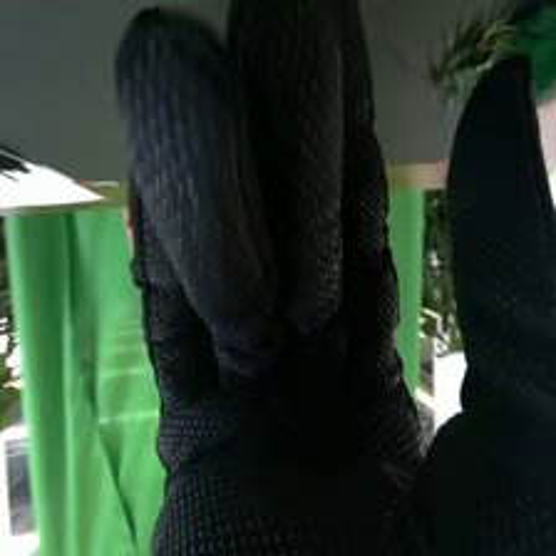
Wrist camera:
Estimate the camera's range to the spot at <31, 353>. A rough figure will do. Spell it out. One hundred twenty-five centimetres
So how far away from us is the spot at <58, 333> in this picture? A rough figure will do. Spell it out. One hundred thirty centimetres
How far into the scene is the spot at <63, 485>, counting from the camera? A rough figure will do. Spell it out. One hundred thirty-three centimetres
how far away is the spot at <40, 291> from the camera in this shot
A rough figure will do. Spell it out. One hundred twenty-four centimetres
